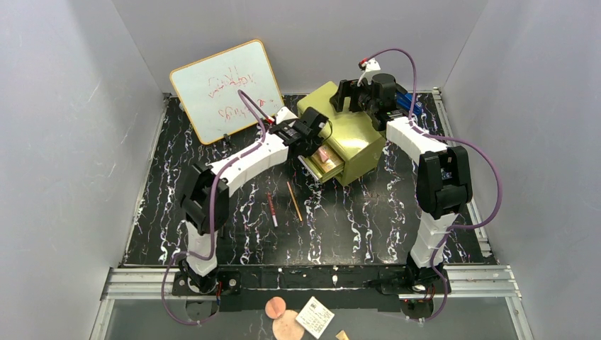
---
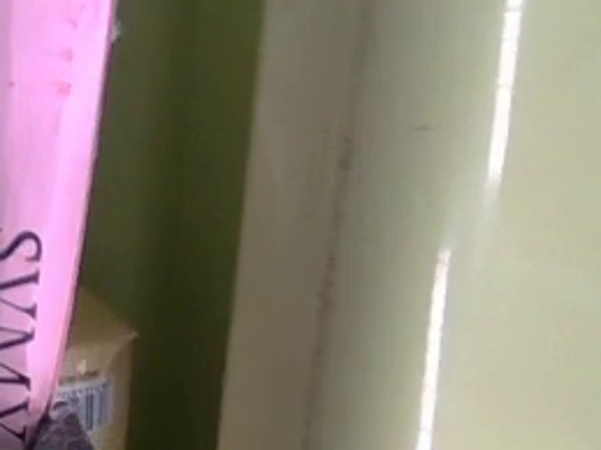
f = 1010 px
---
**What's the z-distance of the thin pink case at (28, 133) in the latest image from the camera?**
117 mm

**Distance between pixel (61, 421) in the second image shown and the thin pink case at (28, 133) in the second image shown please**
37 mm

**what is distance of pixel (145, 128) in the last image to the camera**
212 mm

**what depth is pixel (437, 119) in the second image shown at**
129 mm

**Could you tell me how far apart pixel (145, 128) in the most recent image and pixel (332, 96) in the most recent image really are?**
86 mm

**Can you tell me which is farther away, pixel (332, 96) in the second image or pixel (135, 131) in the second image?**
pixel (135, 131) in the second image

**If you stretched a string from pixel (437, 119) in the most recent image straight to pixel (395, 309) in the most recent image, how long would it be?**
24 mm

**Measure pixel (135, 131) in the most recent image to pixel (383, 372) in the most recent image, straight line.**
95 mm

